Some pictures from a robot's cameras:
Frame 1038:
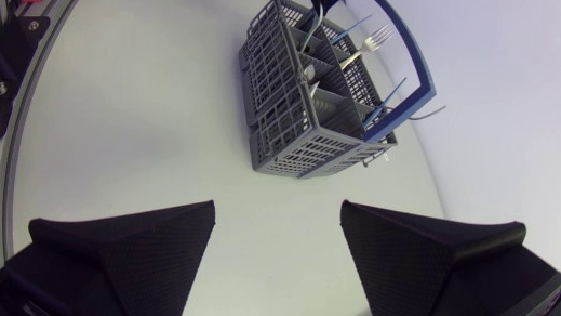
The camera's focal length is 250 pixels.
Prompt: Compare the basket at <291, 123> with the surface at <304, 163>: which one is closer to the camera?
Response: The basket at <291, 123>

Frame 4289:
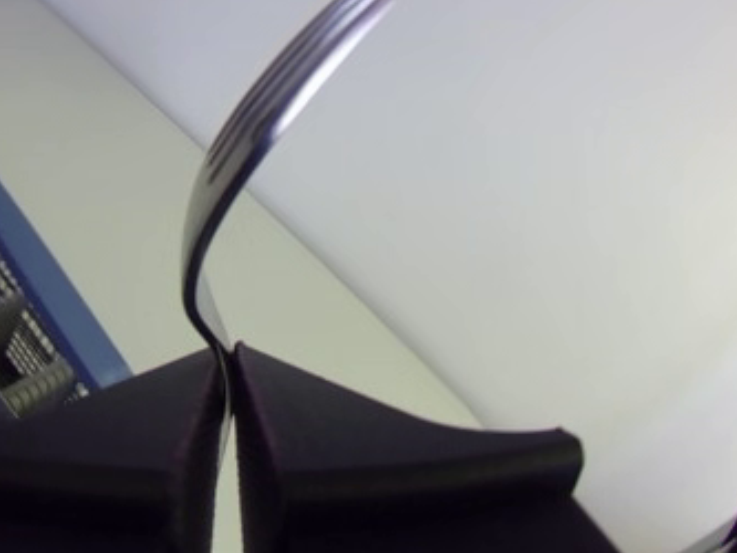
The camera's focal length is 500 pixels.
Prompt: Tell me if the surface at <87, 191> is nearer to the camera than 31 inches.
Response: Yes

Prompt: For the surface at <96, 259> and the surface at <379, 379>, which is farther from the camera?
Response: The surface at <379, 379>

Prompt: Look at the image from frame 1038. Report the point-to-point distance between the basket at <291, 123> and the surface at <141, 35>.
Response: 10 inches

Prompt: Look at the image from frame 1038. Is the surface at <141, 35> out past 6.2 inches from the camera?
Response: Yes

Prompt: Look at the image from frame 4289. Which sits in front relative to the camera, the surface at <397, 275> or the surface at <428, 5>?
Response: The surface at <428, 5>

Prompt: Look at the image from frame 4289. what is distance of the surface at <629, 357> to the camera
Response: 28 inches

